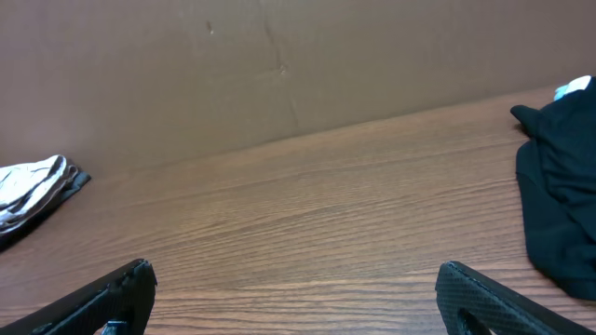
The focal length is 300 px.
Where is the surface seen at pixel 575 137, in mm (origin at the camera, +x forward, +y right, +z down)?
(358, 336, -35)

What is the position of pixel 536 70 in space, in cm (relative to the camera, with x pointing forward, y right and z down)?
(54.6, 44.1, -17.6)

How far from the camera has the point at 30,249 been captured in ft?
1.758

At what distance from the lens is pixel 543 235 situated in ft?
0.863

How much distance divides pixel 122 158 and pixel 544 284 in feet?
2.605

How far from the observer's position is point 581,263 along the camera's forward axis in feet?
0.766

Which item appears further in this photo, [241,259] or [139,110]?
[139,110]

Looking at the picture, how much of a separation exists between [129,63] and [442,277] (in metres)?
0.674

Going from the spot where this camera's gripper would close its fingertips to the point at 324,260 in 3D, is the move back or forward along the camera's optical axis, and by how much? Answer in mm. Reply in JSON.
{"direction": "forward", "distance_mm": 241}

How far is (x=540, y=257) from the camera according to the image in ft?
0.830

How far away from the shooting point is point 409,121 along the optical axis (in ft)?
1.876

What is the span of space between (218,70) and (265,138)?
0.557 feet

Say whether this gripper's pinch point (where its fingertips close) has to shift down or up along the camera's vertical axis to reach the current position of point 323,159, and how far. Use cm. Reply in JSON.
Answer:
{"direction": "up", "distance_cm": 4.7}

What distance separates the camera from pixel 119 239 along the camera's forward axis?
1.593 feet

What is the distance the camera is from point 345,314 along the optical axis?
0.894 feet

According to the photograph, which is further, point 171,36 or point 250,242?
point 171,36

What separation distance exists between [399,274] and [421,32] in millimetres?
435

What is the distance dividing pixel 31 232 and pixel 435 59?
2.804 feet

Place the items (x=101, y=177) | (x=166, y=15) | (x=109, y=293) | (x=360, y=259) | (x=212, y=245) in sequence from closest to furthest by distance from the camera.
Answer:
(x=109, y=293) → (x=360, y=259) → (x=212, y=245) → (x=166, y=15) → (x=101, y=177)

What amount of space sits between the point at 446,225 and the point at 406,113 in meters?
0.328

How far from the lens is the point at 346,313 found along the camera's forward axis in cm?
27.4

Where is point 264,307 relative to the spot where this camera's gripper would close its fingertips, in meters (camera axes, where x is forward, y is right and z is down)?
(0.208, -0.030, 0.107)

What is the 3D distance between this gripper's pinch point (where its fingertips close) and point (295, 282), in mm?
242

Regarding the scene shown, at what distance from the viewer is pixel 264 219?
16.95 inches

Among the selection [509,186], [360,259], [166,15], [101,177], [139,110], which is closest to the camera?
[360,259]

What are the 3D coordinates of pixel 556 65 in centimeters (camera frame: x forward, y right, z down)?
(53.9, 47.0, -18.2)

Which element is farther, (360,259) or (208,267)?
(208,267)
